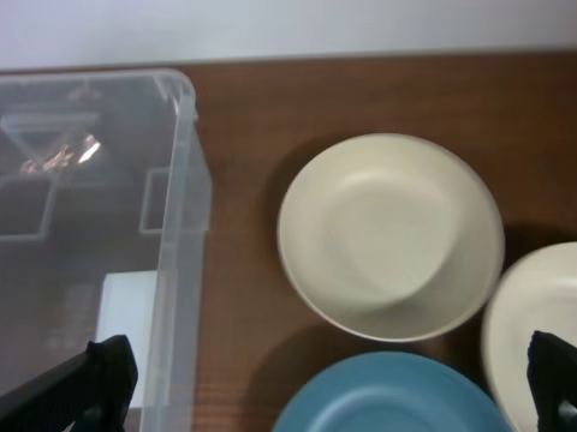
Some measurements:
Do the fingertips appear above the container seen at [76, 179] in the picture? no
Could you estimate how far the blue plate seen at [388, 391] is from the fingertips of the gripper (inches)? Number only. 10.9
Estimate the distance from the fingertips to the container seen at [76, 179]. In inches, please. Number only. 17.3
